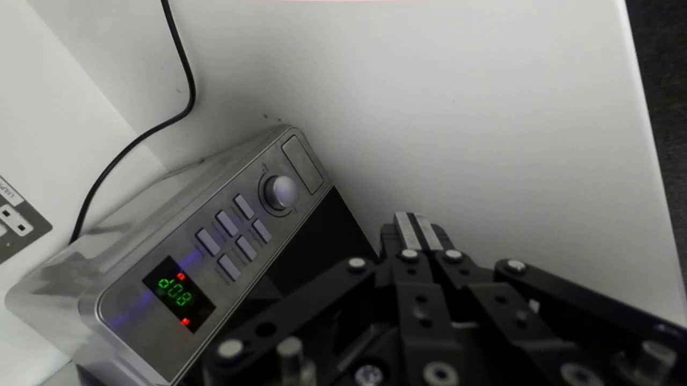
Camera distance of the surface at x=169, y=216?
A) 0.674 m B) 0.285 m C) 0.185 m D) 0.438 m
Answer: B) 0.285 m
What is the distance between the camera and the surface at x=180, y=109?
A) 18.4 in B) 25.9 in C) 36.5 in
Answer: A) 18.4 in
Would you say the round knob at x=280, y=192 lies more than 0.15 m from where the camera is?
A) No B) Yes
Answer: B) Yes
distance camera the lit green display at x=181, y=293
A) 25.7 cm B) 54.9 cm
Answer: A) 25.7 cm
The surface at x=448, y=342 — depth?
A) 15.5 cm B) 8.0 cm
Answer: B) 8.0 cm
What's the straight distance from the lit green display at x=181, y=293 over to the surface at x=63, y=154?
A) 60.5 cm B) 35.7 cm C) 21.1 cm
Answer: B) 35.7 cm
